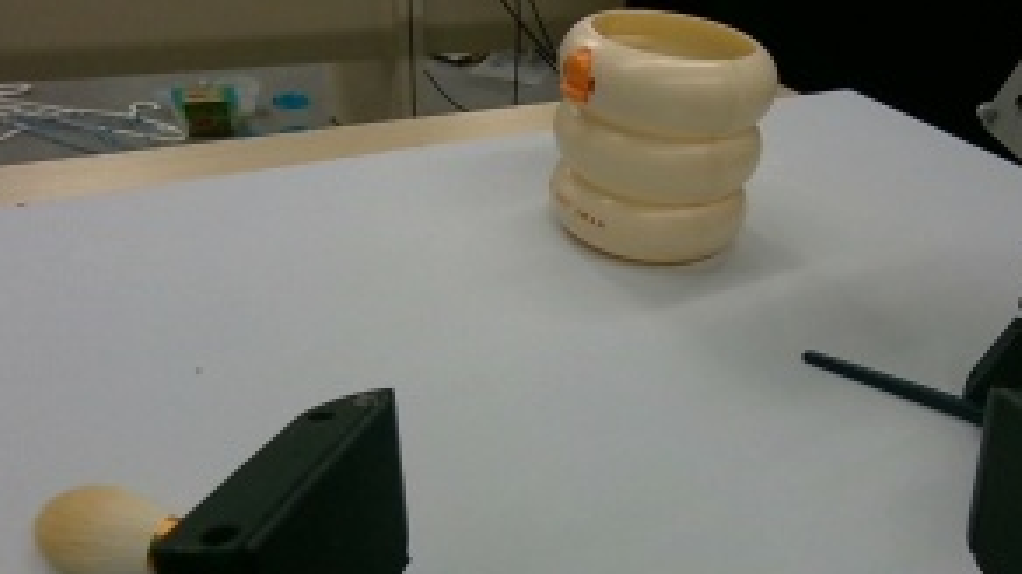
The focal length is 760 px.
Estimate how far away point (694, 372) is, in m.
0.32
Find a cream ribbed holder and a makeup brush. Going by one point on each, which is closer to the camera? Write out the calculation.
Cream ribbed holder: pixel (670, 82), depth ≈ 31.8 cm
Makeup brush: pixel (103, 526), depth ≈ 20.5 cm
Comparison: 20.5 < 31.8
Closer: makeup brush
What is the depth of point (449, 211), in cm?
39.7
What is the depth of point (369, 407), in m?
0.09
